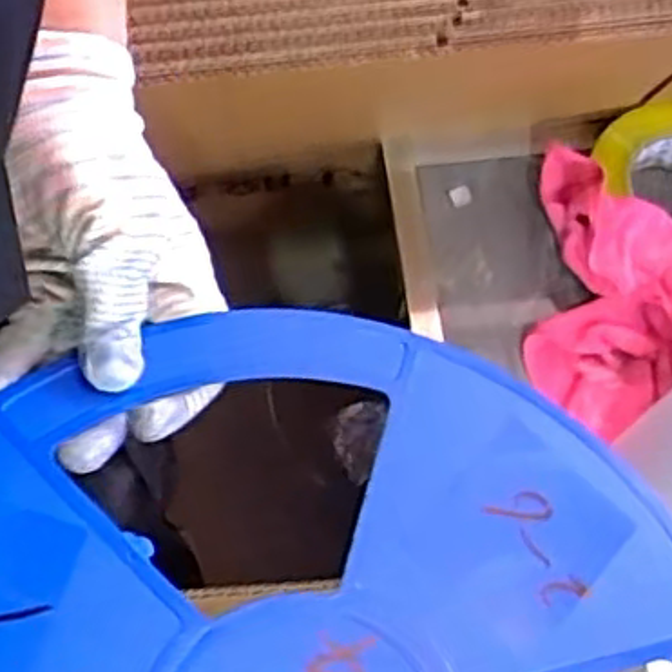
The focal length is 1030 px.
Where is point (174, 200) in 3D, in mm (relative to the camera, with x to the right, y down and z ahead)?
(-62, -52, 400)

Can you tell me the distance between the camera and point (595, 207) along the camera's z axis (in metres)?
0.804

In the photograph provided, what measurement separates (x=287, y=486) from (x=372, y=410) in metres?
0.312

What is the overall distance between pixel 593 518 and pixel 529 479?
0.092 ft

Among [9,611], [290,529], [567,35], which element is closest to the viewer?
[9,611]

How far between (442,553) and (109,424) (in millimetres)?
131

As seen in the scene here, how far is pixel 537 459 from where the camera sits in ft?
1.304

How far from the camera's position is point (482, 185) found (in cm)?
87.4

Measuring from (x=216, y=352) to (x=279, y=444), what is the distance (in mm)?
837

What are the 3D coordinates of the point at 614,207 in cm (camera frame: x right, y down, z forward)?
(21.8, -10.0, 81.2)

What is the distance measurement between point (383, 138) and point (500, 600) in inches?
23.07

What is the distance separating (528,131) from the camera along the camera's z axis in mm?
878

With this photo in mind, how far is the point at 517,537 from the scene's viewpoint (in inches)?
15.02

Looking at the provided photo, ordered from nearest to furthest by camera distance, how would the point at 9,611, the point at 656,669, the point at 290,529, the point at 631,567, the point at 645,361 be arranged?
the point at 9,611
the point at 631,567
the point at 656,669
the point at 645,361
the point at 290,529

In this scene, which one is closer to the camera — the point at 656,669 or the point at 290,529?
the point at 656,669

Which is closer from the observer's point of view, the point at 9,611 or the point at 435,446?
the point at 9,611

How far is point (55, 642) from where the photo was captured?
32.8cm

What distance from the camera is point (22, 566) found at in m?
0.341

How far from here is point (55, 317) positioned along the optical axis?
15.72 inches

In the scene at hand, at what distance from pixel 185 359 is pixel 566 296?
524 mm

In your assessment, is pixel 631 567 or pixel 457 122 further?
pixel 457 122

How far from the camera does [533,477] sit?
1.289ft

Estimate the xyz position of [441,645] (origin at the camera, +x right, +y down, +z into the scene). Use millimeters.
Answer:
(37, 107, 352)
